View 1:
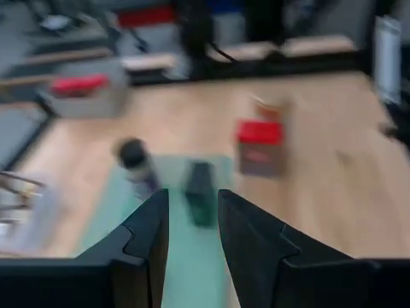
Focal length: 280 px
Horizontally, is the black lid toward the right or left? left
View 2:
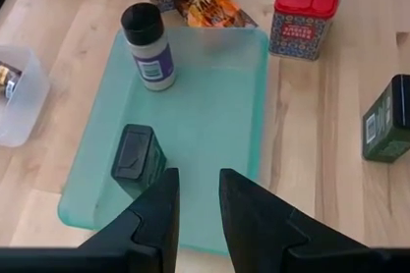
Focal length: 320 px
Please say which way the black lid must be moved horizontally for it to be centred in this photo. right
